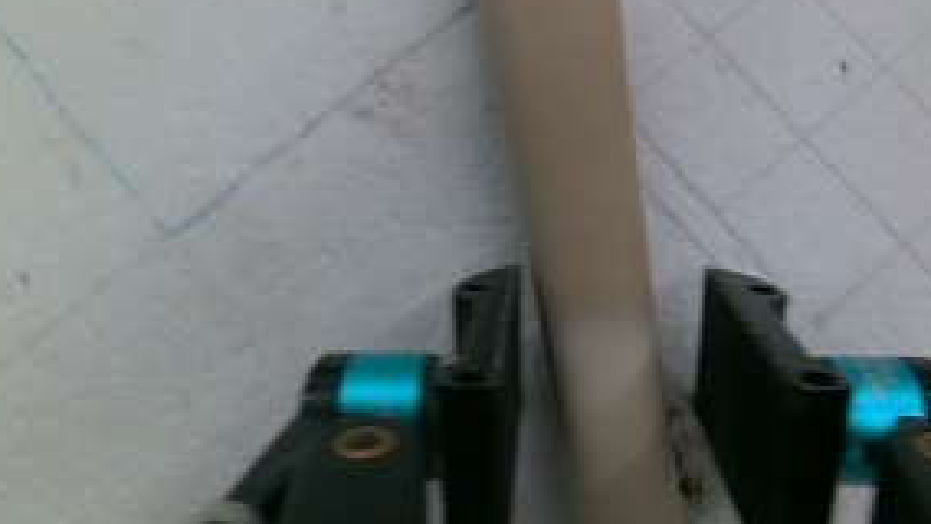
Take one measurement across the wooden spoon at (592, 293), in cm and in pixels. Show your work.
True size ~ 1.5 cm
Opposite edges: (538, 300), (651, 286)
Size in pixels = sqrt((651 - 538)**2 + (300 - 286)**2) = 114 px
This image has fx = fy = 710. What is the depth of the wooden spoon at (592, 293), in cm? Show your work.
Depth = focal length * true size / size in pixels = 710 * 1.5 / 114 = 9.3 cm
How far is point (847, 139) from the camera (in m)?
0.119
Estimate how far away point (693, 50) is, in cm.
12.1
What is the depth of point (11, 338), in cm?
11.0
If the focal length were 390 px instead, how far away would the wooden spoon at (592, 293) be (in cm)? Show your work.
Depth = focal length * true size / size in pixels = 390 * 1.5 / 114 = 5.1 cm
